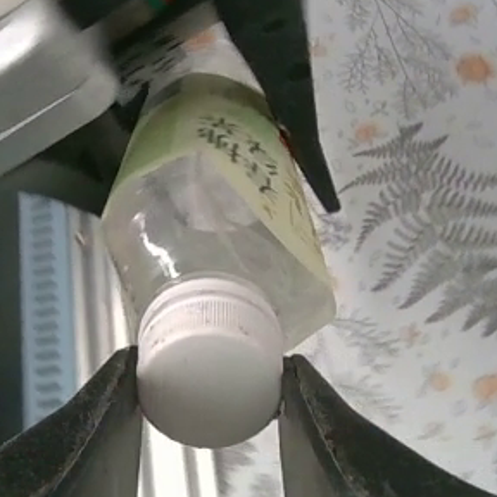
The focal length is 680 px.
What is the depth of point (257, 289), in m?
0.145
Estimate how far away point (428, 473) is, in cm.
8.2
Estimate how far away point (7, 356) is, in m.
0.489
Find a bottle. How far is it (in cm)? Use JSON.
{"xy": [207, 225], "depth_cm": 15.6}
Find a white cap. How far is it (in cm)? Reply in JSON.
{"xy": [211, 333], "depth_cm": 12.8}
